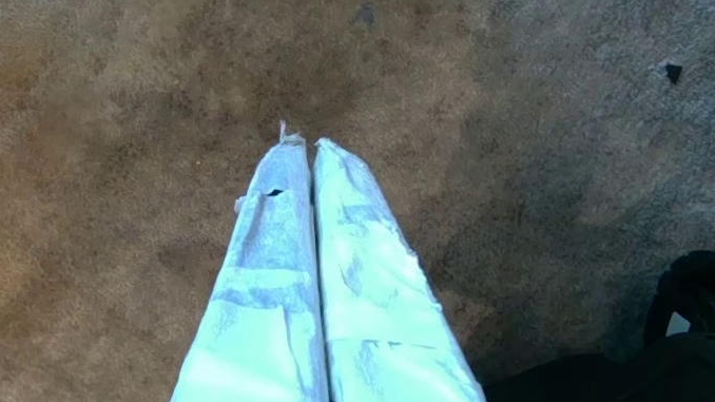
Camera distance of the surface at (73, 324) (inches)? Around 21.7in
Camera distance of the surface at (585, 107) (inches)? Around 21.8in
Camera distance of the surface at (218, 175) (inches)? Around 20.9in
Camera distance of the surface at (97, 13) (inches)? Around 19.1in
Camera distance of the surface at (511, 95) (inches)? Around 21.4in
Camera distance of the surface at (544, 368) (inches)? Around 23.8in
